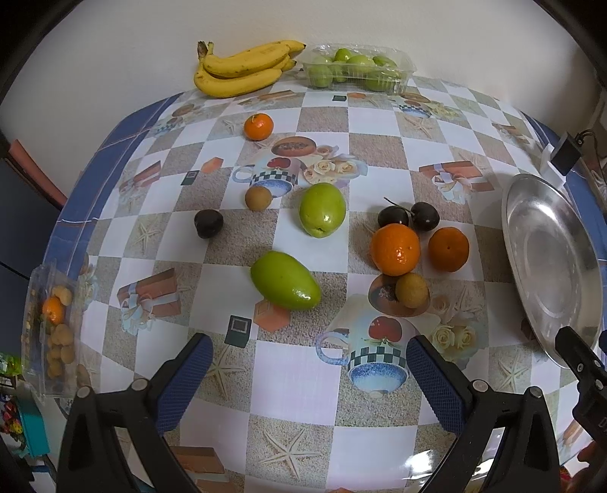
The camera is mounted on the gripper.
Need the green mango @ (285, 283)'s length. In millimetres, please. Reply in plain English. The actual length of the green mango @ (285, 283) is close to 51mm.
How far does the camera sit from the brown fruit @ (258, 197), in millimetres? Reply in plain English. The camera sees the brown fruit @ (258, 197) at a depth of 204mm.
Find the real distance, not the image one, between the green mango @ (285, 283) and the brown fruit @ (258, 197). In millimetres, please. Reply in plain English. In the real scene, the green mango @ (285, 283) and the brown fruit @ (258, 197) are separated by 94mm, point to point.
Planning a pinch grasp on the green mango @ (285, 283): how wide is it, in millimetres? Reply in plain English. A gripper closing on the green mango @ (285, 283) needs an opening of about 35mm.
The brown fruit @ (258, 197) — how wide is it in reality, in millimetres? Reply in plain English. For the brown fruit @ (258, 197), the width is 26mm.
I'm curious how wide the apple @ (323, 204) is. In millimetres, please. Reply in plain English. The apple @ (323, 204) is approximately 39mm in width.
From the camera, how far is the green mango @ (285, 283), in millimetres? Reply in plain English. From the lens, the green mango @ (285, 283) is about 157mm away.
